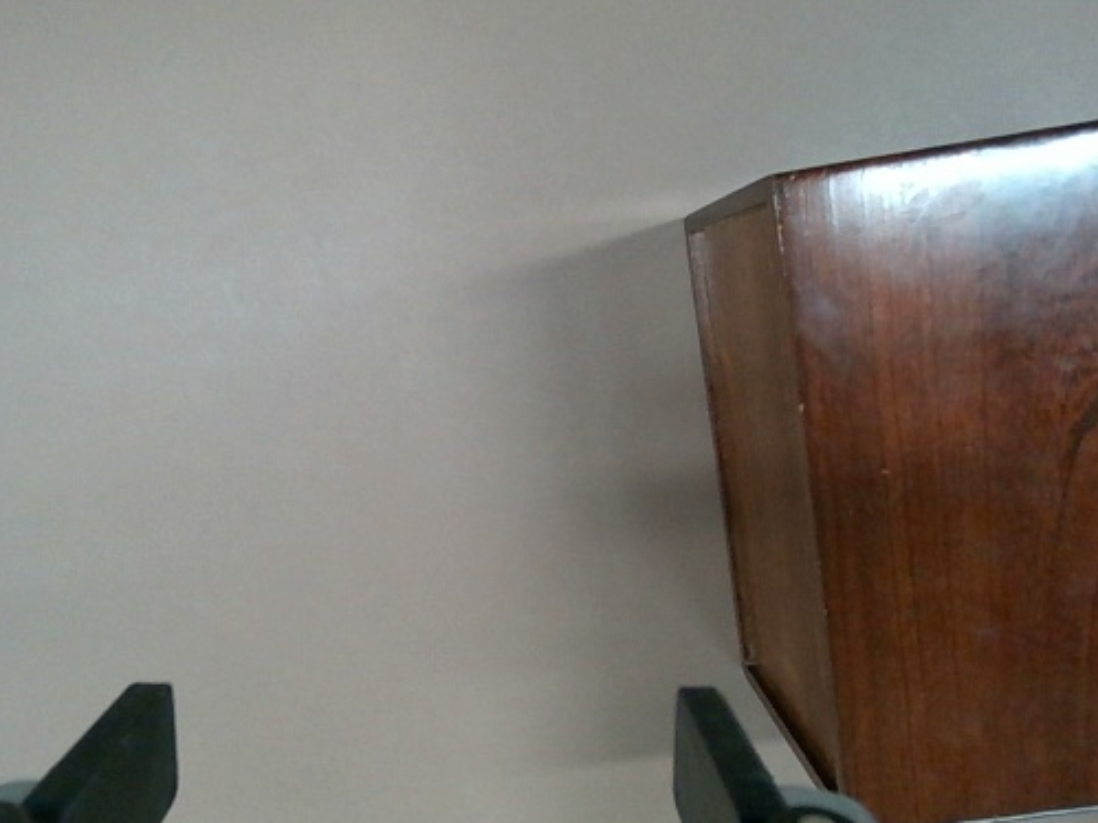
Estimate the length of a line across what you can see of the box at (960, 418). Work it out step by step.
Physical span ≈ 33.8 cm
Opposite edges: (927, 149), (1010, 813)
Apparent span = √((1010 - 927)² + (813 - 149)²) = 669 px
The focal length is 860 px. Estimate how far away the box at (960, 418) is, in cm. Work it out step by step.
Depth = focal length × physical span / apparent span = 860 × 33.8 / 669 = 43.4 cm
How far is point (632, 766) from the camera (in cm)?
66.2
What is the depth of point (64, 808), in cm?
11.4
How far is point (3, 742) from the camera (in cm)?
68.1
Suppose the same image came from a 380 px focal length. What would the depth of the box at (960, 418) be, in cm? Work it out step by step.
Depth = focal length × physical span / apparent span = 380 × 33.8 / 669 = 19.2 cm
